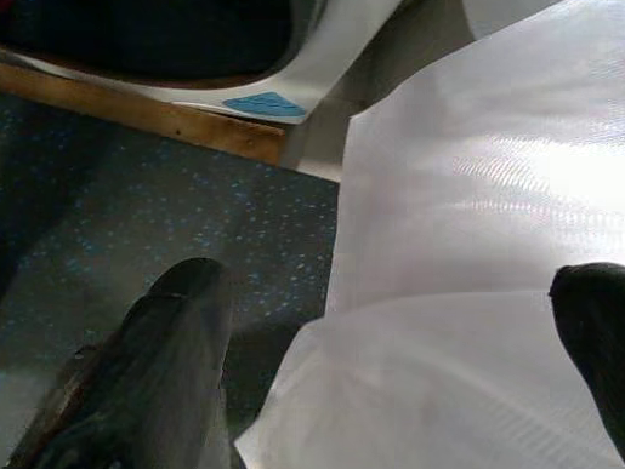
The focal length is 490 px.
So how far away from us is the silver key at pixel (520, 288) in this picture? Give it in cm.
Not in frame
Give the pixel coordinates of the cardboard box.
Cardboard box not found
